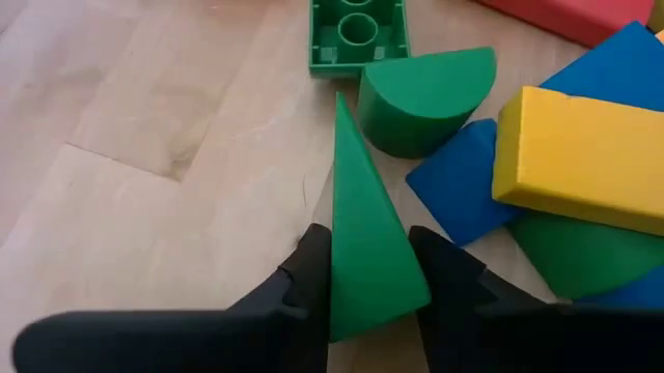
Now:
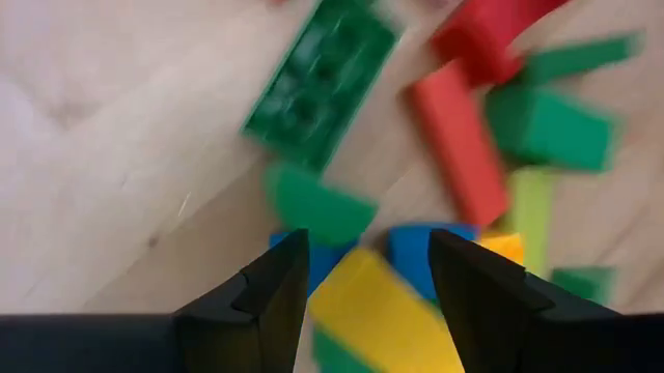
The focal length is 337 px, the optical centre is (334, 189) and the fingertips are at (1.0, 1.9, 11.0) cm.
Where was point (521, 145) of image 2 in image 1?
out of view
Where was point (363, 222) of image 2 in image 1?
[491, 63]
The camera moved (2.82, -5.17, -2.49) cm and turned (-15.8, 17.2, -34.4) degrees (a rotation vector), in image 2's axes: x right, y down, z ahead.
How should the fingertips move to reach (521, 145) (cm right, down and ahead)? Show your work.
In image 1: out of view, so can't triangulate
Depth by eye ~ 14.6 cm
Right of the camera = (x - centre x) * depth / focal length = (521 - 334) * 14.6 / 337 = 8.1 cm
Down from the camera = (y - centre y) * depth / focal length = (145 - 189) * 14.6 / 337 = -1.9 cm
Offset = (right, down, depth) - fingertips = (8.1, -1.9, 14.6) - (1.0, 1.9, 11.0) = (7.1, -3.8, 3.6) cm
Would the fingertips close on that exact spot? no
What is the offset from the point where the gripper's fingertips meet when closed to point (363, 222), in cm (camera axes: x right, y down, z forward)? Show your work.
In image 1: (491, 63)
Lens distortion: small
Without the rotation = (491, 63) rotated by (15.8, -17.2, 34.4) degrees = (463, 58)
Shift in y = 58 - 222 = -164 px
Pixels from centre = 58 - 189 = -131 px
Depth = (focal length * move down - pixels from centre * move ahead) / shift = (337 * (-5.17) - (-131) * (-2.49)) / (-164) = (-1742.29 - 326.19) / (-164) = -2068.48 / (-164) = 12.6 cm
Right of the camera = (x - centre x) * depth / focal length = (363 - 334) * 12.6 / 337 = 1.1 cm
Down from the camera = (y - centre y) * depth / focal length = (222 - 189) * 12.6 / 337 = 1.2 cm
Offset = (right, down, depth) - fingertips = (1.1, 1.2, 12.6) - (1.0, 1.9, 11.0) = (0.1, -0.7, 1.6) cm
Would the fingertips close on that exact spot? no
